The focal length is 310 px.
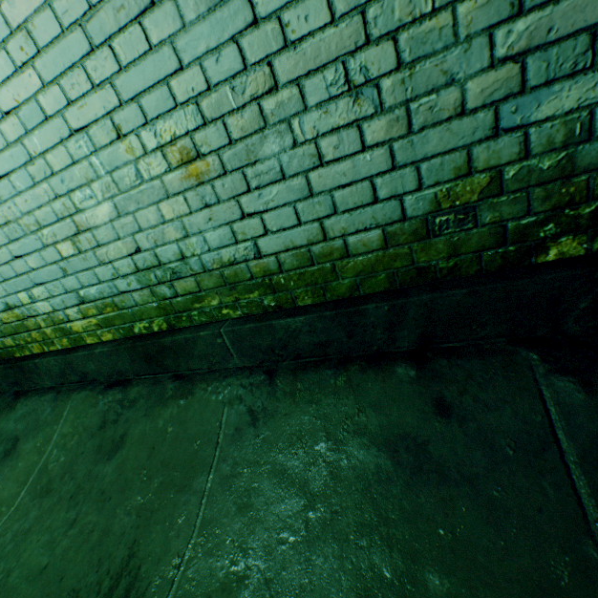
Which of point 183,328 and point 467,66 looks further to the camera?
point 183,328

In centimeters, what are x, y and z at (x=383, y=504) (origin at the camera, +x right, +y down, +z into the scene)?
(27, 66, 99)

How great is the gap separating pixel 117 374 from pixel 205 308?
2.81ft

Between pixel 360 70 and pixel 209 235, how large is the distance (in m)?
0.86

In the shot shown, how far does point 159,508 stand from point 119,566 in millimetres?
209

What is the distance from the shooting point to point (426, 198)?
3.55 feet

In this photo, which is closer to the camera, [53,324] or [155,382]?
[155,382]

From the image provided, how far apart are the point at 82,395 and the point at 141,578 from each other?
125 centimetres

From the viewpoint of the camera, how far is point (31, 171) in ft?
4.93

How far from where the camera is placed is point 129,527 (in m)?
1.30

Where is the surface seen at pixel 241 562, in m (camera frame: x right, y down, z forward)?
(-0.20, 0.89, 1.04)

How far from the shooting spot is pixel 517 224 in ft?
3.43

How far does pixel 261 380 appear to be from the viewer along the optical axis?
1.45 meters

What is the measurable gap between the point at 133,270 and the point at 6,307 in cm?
125

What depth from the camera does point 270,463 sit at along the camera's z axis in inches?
48.2

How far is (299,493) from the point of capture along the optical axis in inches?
43.8

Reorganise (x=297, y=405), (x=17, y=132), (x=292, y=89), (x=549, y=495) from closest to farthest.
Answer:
1. (x=549, y=495)
2. (x=292, y=89)
3. (x=297, y=405)
4. (x=17, y=132)

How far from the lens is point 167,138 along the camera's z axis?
1235 millimetres

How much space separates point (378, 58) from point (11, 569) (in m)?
2.49

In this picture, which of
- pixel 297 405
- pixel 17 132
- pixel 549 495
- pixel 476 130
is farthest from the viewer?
pixel 17 132

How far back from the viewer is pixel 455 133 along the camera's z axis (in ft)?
3.18

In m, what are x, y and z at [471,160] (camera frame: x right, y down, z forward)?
(0.56, -0.45, 0.99)

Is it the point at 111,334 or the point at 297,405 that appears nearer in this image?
the point at 297,405
